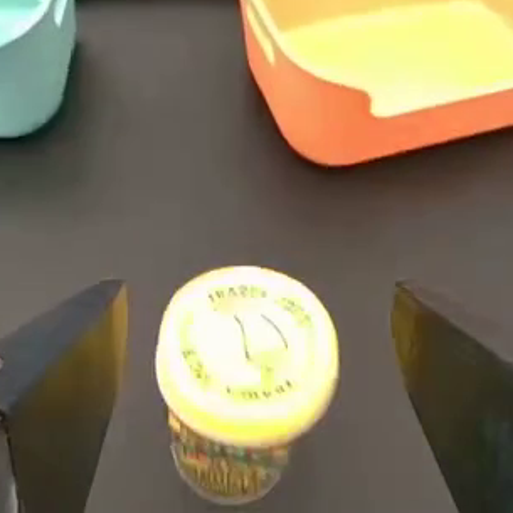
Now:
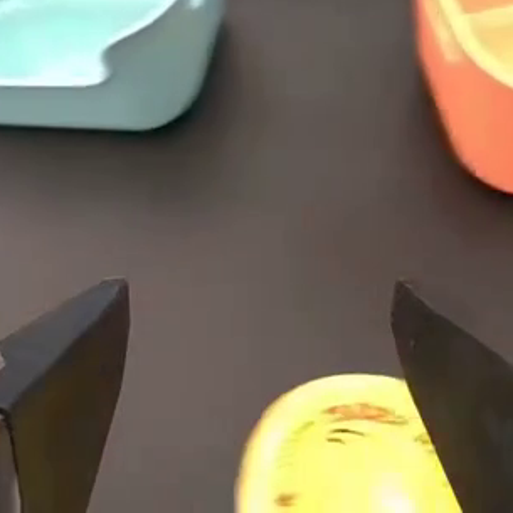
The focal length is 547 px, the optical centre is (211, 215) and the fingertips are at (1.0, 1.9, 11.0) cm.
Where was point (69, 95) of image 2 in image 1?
out of view
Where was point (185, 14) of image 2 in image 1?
[50, 29]
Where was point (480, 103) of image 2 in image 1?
[297, 93]
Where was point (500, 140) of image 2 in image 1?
[315, 122]
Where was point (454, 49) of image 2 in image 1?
[275, 52]
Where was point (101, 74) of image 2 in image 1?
out of view
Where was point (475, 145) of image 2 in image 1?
[296, 128]
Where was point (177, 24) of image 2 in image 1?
[43, 37]
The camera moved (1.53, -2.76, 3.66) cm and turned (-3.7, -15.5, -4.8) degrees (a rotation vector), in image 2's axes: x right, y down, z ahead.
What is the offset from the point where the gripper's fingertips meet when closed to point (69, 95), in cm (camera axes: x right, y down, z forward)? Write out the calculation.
Same point in image 1: out of view, so can't triangulate
Depth by eye ≈ 27.4 cm
Right of the camera = (x - centre x) · depth / focal length = (69 - 211) · 27.4 / 547 = -7.1 cm
Down from the camera = (y - centre y) · depth / focal length = (95 - 215) · 27.4 / 547 = -6.0 cm
From the fingertips = (right, down, depth) - fingertips = (-7.1, -6.0, 27.4) - (1.0, 1.9, 11.0) = (-8.1, -7.9, 16.4) cm
If I closed now, would that point be between the fingertips? no
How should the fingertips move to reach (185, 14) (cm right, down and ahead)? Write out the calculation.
Same point in image 1: (50, 29)
Lens distortion: small
With the camera's turn undone = (50, 29) rotated by (3.7, 15.5, 4.8) degrees = (217, -10)
Shift in x = 217 - 185 = 32 px
Pixels from centre = 217 - 211 = 6 px
Depth = (focal length · move right - pixels from centre · move ahead) / shift = (547 · 1.53 - 6 · 3.66) / 32 = (836.91 - 21.96) / 32 = 814.95 / 32 = 25.5 cm
Right of the camera = (x - centre x) · depth / focal length = (185 - 211) · 25.5 / 547 = -1.2 cm
Down from the camera = (y - centre y) · depth / focal length = (14 - 215) · 25.5 / 547 = -9.4 cm
From the fingertips = (right, down, depth) - fingertips = (-1.2, -9.4, 25.5) - (1.0, 1.9, 11.0) = (-2.2, -11.3, 14.5) cm
If I closed now, would that point be between the fingertips? no
